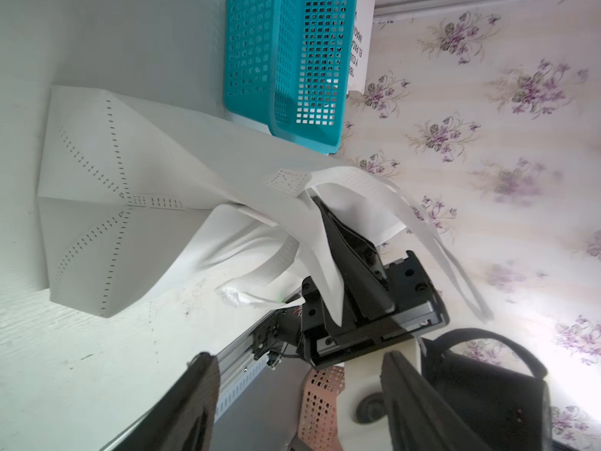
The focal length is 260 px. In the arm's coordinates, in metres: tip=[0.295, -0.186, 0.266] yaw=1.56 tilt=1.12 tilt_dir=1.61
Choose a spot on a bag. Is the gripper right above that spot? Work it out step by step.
Bag: pixel (131, 206)
Where the gripper would land: (1, 226)
Error right in the image ≈ 0.049 m
Error up in the image ≈ 0.012 m
Image right, in the arm's axes = (cos(yaw), sin(yaw)) = (cos(1.56), sin(1.56)) = (0.011, 1.000)
Image up, in the arm's axes = (-sin(yaw), cos(yaw)) = (-1.000, 0.011)
Move = error right · image right + error up · image up = 0.049 · (0.011, 1.000) + 0.012 · (-1.000, 0.011) = (-0.011, 0.049) m
Target = tip + move = (0.295, -0.186) + (-0.011, 0.049) = (0.284, -0.137) m
Length of the move = √((-0.011)² + 0.049²) = 0.050 m
Lined up (within 0.02 m)? 0.050 ≥ 0.02, so no
